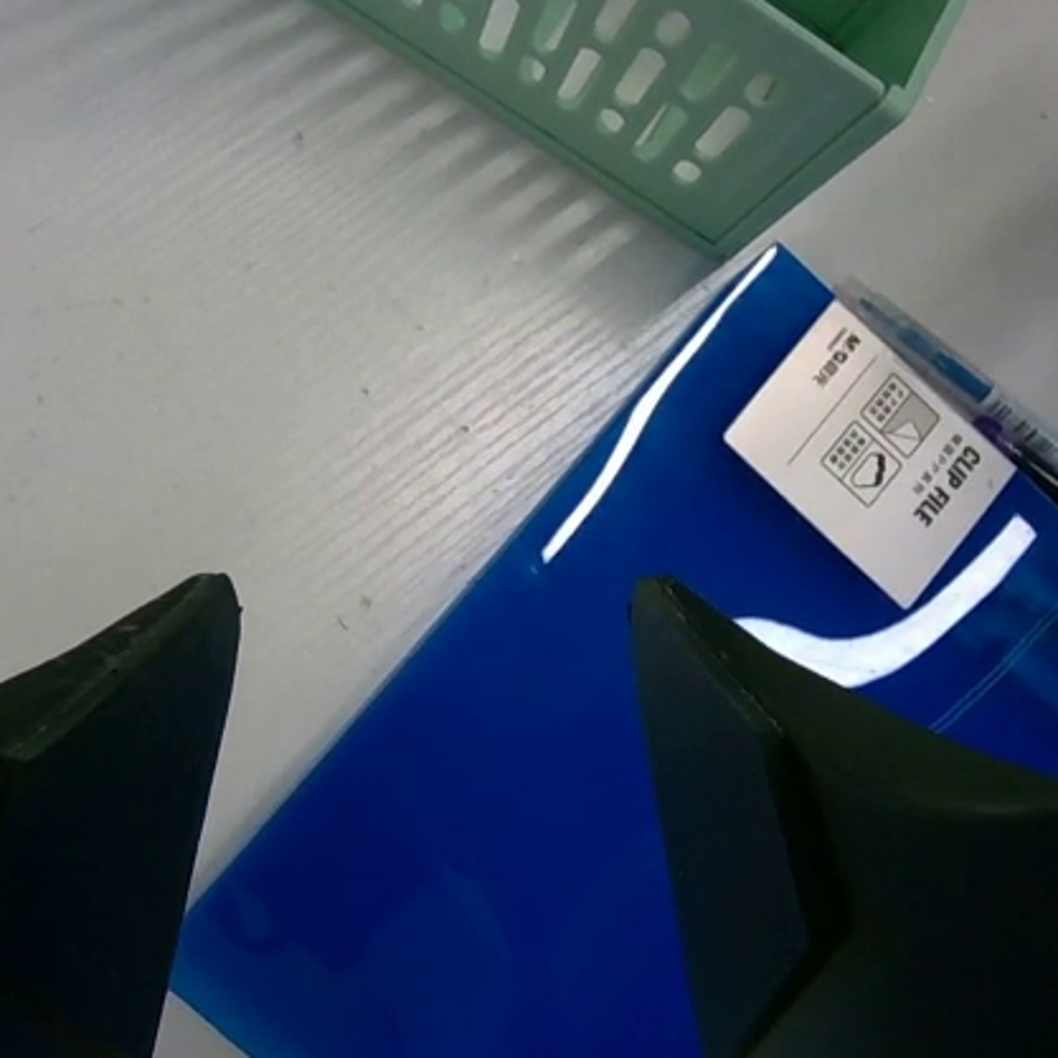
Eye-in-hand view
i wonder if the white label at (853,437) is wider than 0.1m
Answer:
No.
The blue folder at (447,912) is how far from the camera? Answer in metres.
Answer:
0.240
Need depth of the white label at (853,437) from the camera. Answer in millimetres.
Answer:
265
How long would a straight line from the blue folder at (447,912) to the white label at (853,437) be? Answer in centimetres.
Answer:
16.1
